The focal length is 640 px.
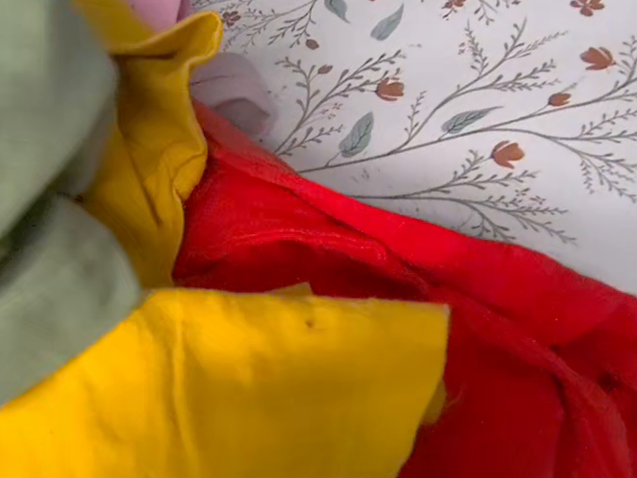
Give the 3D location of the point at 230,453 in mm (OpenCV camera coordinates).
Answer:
(-25, 55, 172)

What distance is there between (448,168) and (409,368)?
17.4 cm

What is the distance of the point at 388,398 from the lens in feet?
0.59

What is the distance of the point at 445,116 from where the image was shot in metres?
0.35

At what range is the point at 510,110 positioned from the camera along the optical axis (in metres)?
0.35

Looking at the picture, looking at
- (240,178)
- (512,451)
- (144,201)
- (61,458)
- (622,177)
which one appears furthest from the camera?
(622,177)

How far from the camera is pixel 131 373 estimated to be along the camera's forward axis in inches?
6.81

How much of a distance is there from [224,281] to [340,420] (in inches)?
2.74

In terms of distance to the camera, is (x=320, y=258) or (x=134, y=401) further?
(x=320, y=258)

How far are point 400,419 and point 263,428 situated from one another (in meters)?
0.04

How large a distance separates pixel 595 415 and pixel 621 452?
13 millimetres

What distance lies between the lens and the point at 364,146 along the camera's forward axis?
0.35m

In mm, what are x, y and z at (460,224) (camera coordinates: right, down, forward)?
(66, -7, 319)

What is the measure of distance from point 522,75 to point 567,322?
16.7 cm

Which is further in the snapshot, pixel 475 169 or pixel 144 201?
pixel 475 169

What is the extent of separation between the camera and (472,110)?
1.159 feet

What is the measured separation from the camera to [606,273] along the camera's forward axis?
29.5cm

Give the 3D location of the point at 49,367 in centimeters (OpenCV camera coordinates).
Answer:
(-6.8, 3.0, 15.2)

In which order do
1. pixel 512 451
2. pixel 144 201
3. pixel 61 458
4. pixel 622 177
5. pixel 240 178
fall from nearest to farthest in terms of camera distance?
pixel 61 458
pixel 512 451
pixel 144 201
pixel 240 178
pixel 622 177

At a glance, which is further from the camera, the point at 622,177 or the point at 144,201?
the point at 622,177

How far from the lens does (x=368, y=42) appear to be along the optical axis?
39.3cm

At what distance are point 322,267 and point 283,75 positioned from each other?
193 mm

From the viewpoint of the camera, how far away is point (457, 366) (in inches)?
8.58
